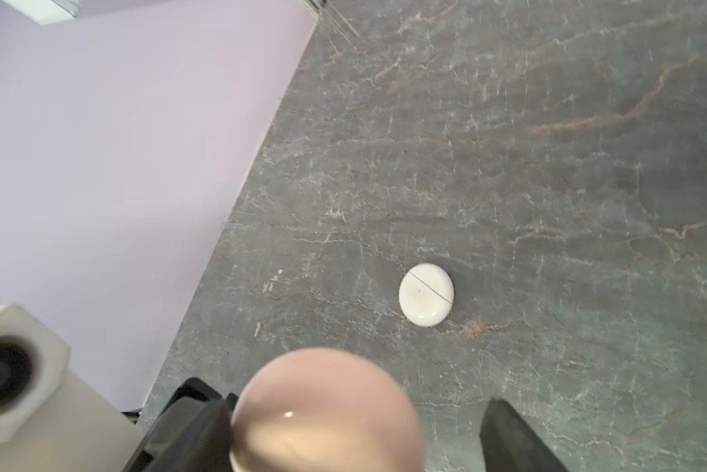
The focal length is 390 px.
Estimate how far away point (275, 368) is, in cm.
9.9
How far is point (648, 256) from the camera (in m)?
0.27
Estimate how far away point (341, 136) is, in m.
0.51
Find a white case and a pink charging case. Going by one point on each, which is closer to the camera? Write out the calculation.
White case: at (426, 294), depth ≈ 33.5 cm
Pink charging case: at (329, 444), depth ≈ 8.8 cm
Comparison: 8.8 < 33.5
Answer: pink charging case
